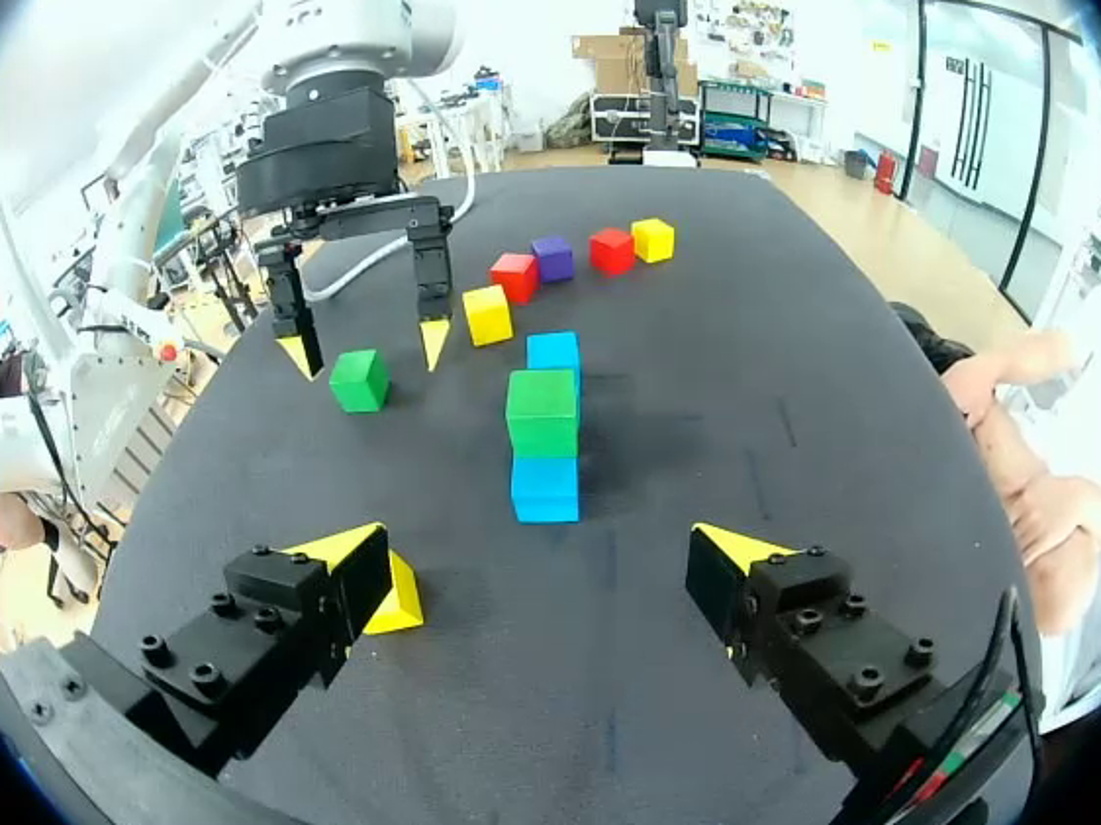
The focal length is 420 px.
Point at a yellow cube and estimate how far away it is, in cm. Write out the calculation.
Location: (486, 306)
Endpoints: (482, 289), (494, 341)
Apparent span = √((494 - 482)² + (341 - 289)²) = 53 px
True span ≈ 3.9 cm
Depth = focal length × true span / apparent span = 420 × 3.9 / 53 = 30.9 cm
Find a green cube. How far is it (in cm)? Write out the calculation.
Location: (543, 410)
Endpoints: (541, 371), (541, 457)
Apparent span = 457 - 371 = 86 px
True span ≈ 3.9 cm
Depth = focal length × true span / apparent span = 420 × 3.9 / 86 = 19.0 cm
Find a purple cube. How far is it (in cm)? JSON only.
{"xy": [551, 251], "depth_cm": 33.9}
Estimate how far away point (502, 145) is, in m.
3.287
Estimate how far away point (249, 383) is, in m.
0.302
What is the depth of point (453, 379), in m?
0.281
